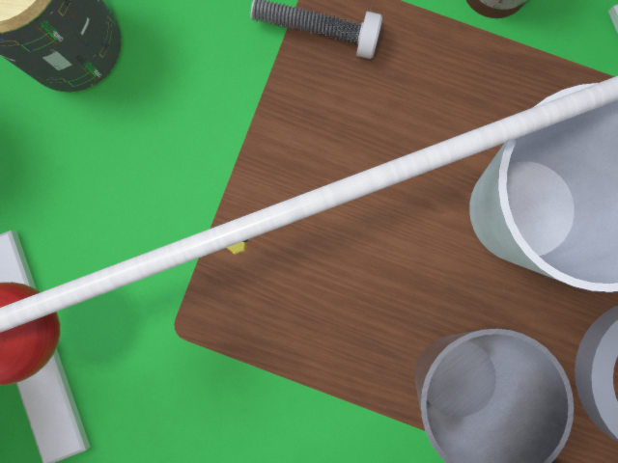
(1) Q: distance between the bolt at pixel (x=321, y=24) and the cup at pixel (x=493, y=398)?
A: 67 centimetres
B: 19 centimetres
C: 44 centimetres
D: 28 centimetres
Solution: D: 28 centimetres
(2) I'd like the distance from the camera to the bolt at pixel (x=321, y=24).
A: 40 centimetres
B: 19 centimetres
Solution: A: 40 centimetres
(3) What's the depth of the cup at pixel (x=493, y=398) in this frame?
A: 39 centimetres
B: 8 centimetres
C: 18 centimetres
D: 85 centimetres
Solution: A: 39 centimetres
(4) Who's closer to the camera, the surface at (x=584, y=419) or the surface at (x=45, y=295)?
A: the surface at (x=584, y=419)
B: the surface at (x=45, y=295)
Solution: B: the surface at (x=45, y=295)
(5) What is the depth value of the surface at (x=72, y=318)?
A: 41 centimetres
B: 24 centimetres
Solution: A: 41 centimetres
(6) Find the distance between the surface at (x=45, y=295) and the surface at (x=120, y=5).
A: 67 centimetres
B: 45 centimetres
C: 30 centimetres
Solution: C: 30 centimetres
